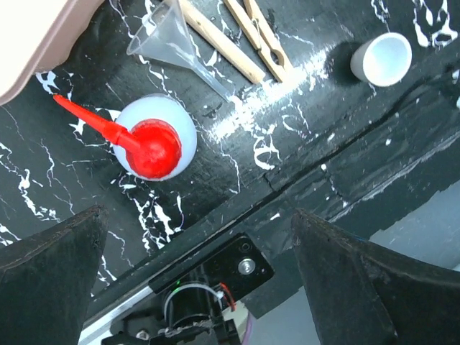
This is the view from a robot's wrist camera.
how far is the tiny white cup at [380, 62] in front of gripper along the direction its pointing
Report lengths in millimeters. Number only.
178

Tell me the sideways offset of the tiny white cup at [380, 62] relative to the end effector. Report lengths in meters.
right 0.165

